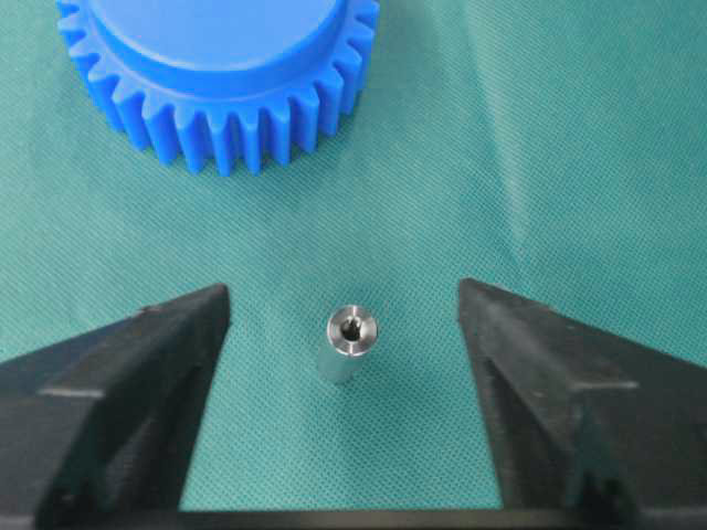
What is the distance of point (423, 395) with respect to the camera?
0.195 metres

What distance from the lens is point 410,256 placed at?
0.208 m

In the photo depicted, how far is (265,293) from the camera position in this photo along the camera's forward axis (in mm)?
201

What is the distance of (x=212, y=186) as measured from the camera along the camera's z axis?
0.209 meters

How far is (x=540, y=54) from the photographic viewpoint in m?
0.231

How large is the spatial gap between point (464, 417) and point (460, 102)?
9.7 cm

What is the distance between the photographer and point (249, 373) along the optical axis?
0.193 metres

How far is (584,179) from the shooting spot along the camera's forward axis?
21.9cm

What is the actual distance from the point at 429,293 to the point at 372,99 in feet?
0.208

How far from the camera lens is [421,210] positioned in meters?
0.212

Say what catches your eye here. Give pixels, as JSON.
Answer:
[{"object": "tiny grey metal cylinder pin", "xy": [350, 343]}]

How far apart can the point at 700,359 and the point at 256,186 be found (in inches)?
5.37

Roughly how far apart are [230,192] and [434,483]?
99mm

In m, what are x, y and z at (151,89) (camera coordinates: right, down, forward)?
(-0.049, -0.046, 0.178)

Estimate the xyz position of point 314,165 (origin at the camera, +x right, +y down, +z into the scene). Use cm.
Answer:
(-1.0, -3.3, 21.4)
